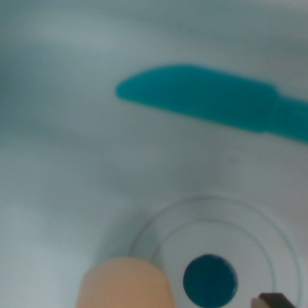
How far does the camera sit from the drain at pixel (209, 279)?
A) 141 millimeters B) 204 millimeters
B
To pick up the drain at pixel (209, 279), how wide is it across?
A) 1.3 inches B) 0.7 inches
B
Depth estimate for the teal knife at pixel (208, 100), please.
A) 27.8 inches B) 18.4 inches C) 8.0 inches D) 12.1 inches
C
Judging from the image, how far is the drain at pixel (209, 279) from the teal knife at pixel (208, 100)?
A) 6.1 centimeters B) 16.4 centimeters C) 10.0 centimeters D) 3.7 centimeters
A
